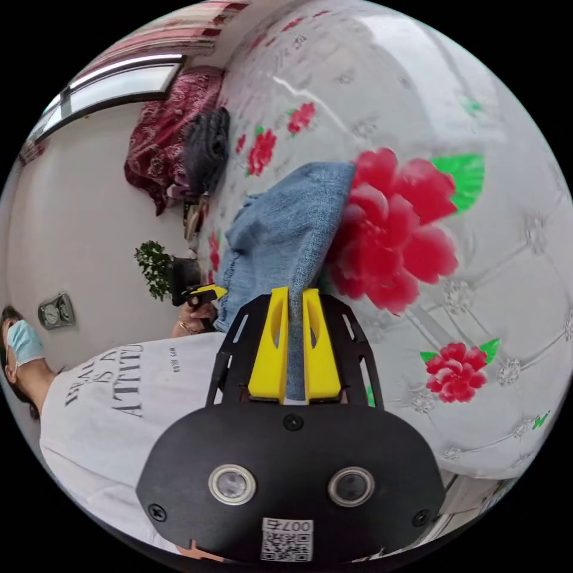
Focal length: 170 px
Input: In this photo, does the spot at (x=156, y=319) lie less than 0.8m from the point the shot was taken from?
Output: No
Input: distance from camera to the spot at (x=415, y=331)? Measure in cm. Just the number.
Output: 15.3
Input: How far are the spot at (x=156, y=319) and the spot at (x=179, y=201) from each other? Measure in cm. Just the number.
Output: 108.8
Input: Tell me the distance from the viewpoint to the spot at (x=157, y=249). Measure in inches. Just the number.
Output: 34.0
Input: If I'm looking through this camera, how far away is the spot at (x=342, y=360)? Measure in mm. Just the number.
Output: 69
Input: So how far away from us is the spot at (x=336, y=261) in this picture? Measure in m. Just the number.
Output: 0.233
